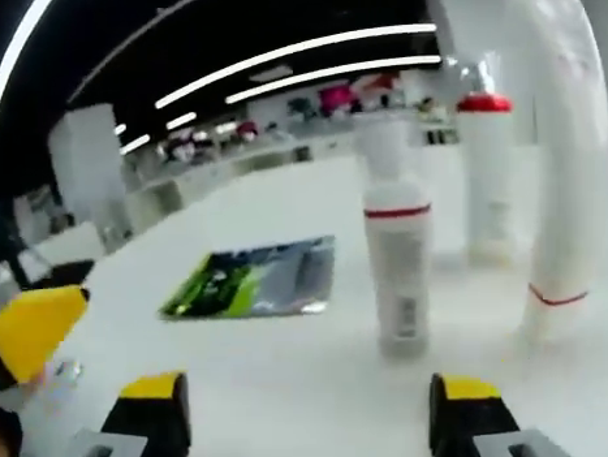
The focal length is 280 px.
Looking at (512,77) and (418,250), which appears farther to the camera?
(512,77)

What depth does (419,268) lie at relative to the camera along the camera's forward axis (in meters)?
0.110

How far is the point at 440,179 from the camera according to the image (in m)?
0.440

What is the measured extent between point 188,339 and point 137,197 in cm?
354.2

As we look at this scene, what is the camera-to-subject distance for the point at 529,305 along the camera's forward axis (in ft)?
0.352

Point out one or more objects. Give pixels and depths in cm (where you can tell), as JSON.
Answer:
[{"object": "red band", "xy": [399, 212]}, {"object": "red-capped bottle", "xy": [486, 180], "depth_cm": 16.3}, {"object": "tall white tube", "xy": [568, 154]}, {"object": "white table", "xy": [288, 375], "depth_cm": 14.0}]

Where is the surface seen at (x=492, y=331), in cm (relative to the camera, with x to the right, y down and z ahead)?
(11.2, 5.8, 12.7)

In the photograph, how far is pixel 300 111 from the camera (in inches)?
176.27

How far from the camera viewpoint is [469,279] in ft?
0.586

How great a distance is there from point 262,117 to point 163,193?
2.240 metres

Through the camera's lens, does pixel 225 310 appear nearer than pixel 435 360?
No

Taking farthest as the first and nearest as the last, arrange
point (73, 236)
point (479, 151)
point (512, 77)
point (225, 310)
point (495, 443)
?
point (512, 77) > point (73, 236) > point (225, 310) > point (479, 151) > point (495, 443)

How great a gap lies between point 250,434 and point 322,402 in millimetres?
40

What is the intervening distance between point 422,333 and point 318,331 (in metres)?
0.070

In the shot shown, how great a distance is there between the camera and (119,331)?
0.705 ft

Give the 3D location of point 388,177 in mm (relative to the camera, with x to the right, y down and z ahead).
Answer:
(32, -20, 100)

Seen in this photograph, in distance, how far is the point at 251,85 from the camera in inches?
163.77

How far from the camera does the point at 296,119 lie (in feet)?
14.821
